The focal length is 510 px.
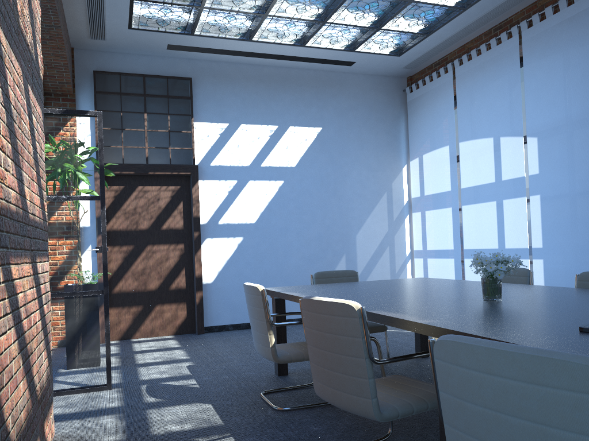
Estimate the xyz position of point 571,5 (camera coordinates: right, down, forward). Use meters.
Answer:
(2.97, -2.53, 5.47)

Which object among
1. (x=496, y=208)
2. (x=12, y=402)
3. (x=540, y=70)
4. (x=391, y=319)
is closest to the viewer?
(x=12, y=402)

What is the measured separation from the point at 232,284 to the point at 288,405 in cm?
388

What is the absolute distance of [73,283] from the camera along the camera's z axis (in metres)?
4.42

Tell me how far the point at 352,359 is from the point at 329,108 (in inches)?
250

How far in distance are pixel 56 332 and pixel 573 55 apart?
5847 millimetres

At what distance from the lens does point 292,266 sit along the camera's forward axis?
7869 mm

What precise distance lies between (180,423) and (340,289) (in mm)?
1689

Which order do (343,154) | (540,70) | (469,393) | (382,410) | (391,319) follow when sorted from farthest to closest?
(343,154) → (540,70) → (391,319) → (382,410) → (469,393)

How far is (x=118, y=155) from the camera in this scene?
7.01 meters

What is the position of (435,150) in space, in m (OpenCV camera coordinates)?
(2.16, -1.40, 7.85)

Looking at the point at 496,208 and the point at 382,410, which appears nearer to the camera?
the point at 382,410

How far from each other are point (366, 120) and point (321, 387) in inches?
252

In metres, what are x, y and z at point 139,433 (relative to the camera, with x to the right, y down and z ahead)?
(-1.02, 1.27, 3.34)

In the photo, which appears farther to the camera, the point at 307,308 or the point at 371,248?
the point at 371,248

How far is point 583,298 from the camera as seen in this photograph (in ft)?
9.91

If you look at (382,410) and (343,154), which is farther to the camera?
(343,154)

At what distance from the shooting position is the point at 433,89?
25.7 feet

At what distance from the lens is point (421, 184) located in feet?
26.9

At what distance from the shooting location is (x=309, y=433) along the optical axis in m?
3.23

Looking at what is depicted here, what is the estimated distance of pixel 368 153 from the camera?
837 centimetres

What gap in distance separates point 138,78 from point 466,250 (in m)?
5.21

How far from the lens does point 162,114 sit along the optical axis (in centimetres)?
723
